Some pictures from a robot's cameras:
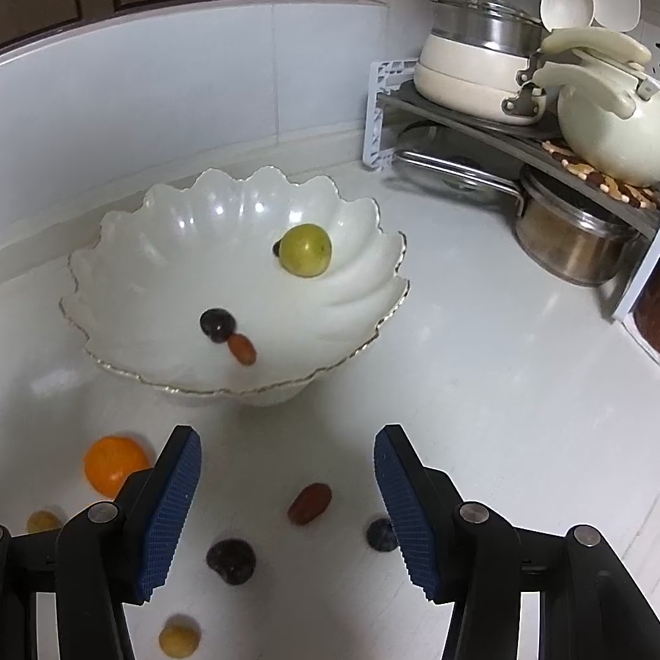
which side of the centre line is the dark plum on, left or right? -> left
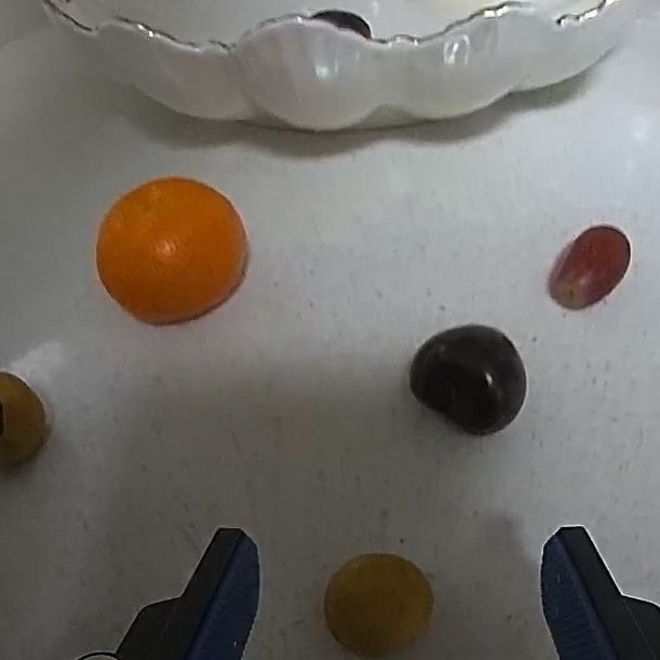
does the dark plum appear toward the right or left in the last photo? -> right
